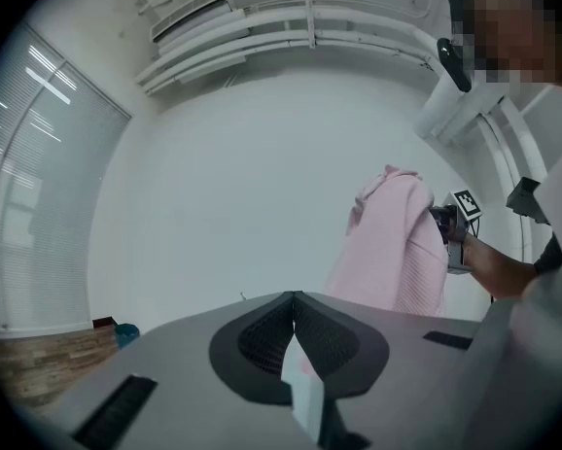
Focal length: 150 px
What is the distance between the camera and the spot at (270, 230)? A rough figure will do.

Roughly 73 centimeters

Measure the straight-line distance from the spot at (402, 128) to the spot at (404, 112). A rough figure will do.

Roughly 21 centimeters

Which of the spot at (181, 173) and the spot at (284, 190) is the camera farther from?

The spot at (181, 173)

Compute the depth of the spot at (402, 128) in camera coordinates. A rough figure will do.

Roughly 66 centimeters

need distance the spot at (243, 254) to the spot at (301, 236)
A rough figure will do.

Roughly 31 centimeters

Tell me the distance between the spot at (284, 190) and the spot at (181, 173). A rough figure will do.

Roughly 82 centimeters

